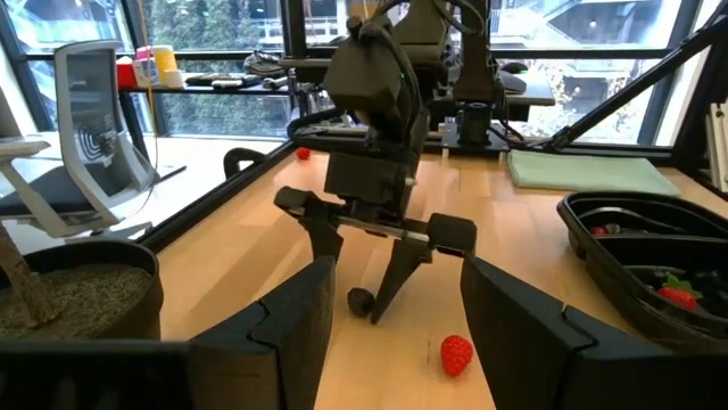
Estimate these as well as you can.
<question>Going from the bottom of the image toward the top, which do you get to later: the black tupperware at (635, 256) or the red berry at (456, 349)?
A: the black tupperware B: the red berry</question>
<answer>A</answer>
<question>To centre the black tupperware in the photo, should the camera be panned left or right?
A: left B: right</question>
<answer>B</answer>
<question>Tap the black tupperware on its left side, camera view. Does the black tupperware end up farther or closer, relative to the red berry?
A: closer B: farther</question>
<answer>B</answer>
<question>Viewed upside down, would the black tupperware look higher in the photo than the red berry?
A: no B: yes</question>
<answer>A</answer>
